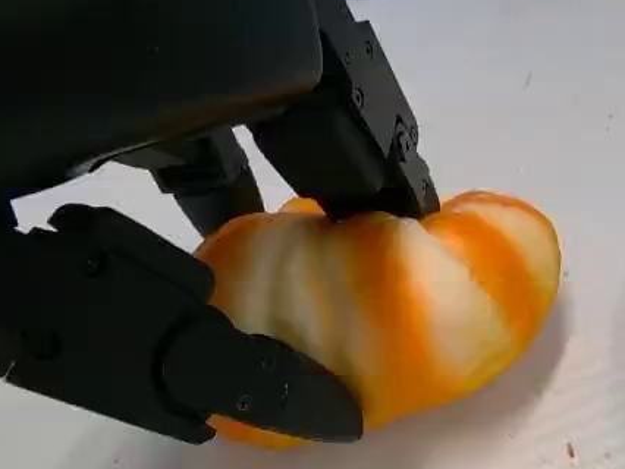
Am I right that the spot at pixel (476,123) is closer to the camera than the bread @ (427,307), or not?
No
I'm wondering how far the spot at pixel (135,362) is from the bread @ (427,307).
Around 70 mm
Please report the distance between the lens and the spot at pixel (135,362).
Around 90 mm
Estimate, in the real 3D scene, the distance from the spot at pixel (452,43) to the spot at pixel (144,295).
Around 347 mm
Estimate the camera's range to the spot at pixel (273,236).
Around 141 mm
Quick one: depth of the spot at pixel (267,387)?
Around 106 mm
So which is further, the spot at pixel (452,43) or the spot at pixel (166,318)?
The spot at pixel (452,43)
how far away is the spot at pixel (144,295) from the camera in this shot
Around 91 mm
